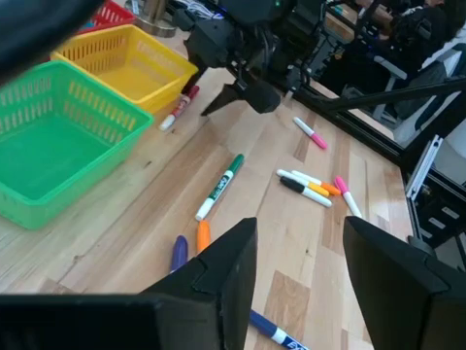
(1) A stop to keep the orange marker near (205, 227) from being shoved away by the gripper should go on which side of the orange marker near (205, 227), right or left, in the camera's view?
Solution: Left
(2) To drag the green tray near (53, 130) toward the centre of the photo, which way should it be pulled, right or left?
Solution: Right
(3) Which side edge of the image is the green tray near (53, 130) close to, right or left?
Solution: Left
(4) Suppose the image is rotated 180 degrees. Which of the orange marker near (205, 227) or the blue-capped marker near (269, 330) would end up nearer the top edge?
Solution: The blue-capped marker
